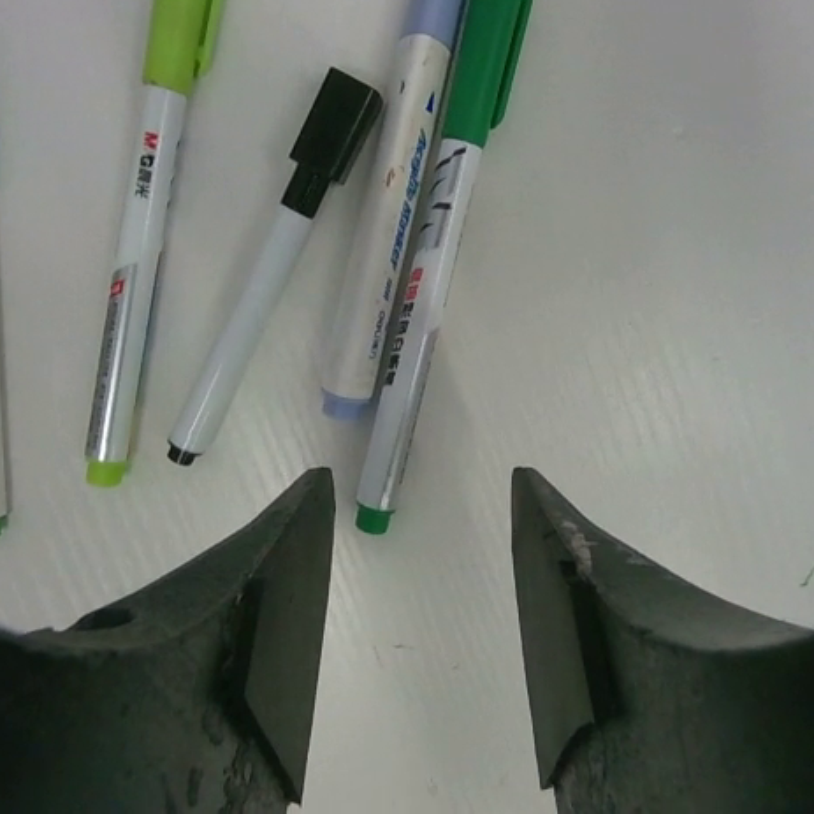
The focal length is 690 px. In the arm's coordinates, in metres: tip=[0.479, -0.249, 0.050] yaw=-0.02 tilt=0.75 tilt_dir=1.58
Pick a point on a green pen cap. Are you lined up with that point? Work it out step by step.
Green pen cap: pixel (500, 4)
Where the gripper would land if it went straight down: (425, 447)
Offset right in the image: about 0.018 m
Offset up in the image: about 0.105 m
Image right, in the arm's axes = (cos(yaw), sin(yaw)) = (cos(-0.02), sin(-0.02)) = (1.000, -0.020)
Image up, in the arm's axes = (-sin(yaw), cos(yaw)) = (0.020, 1.000)
Move = offset right * image right + offset up * image up = 0.018 * (1.000, -0.020) + 0.105 * (0.020, 1.000) = (0.020, 0.105) m
New position = tip + move = (0.479, -0.249) + (0.020, 0.105) = (0.499, -0.144) m
Distance to move = sqrt(0.020^2 + 0.105^2) = 0.107 m
Lined up (within 0.02 m)? 0.107 >= 0.02, so no
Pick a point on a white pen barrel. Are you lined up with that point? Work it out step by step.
White pen barrel: pixel (203, 414)
Where the gripper would land if it went straight down: (425, 447)
Offset right in the image: about -0.056 m
Offset up in the image: about 0.010 m
Image right, in the arm's axes = (cos(yaw), sin(yaw)) = (cos(-0.02), sin(-0.02)) = (1.000, -0.020)
Image up, in the arm's axes = (-sin(yaw), cos(yaw)) = (0.020, 1.000)
Move = offset right * image right + offset up * image up = -0.056 * (1.000, -0.020) + 0.010 * (0.020, 1.000) = (-0.056, 0.011) m
New position = tip + move = (0.479, -0.249) + (-0.056, 0.011) = (0.423, -0.238) m
Distance to move = sqrt((-0.056)^2 + 0.011^2) = 0.057 m
Lined up (within 0.02 m)? 0.057 >= 0.02, so no
